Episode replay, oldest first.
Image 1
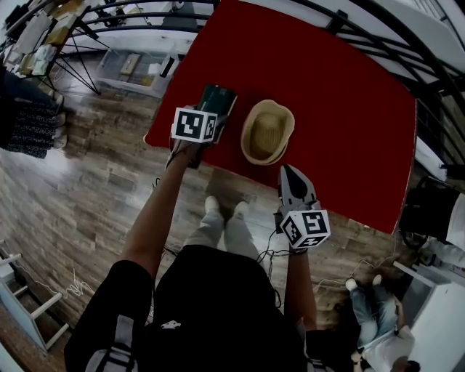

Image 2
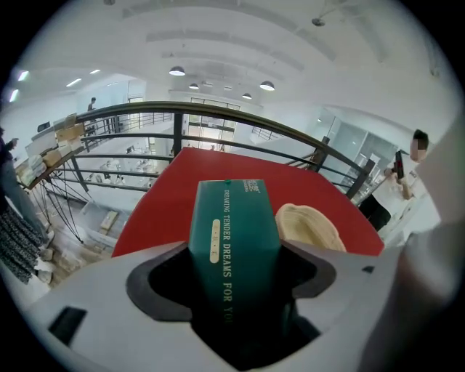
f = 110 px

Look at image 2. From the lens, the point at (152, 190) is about 31 cm away.
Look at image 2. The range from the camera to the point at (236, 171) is 54 cm.
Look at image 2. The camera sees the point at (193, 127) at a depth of 661 cm.
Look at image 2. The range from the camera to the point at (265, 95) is 480 cm.
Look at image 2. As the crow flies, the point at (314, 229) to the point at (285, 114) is 544 cm.
